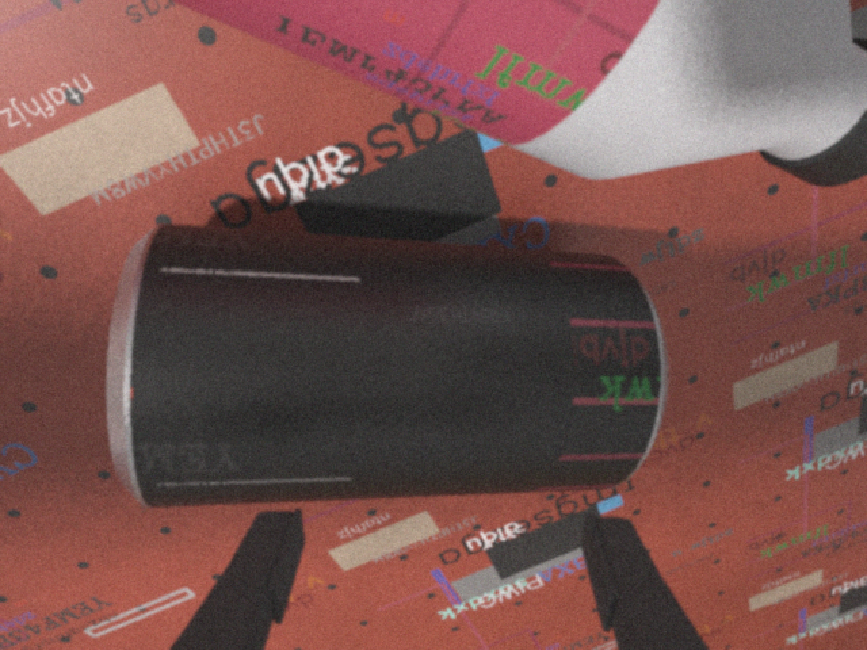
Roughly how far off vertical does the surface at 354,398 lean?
66 deg.
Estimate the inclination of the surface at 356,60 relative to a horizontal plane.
59 deg.
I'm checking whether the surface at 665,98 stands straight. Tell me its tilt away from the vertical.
63 deg.
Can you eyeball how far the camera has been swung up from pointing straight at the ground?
35 deg.
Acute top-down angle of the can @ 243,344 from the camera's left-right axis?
9 deg.
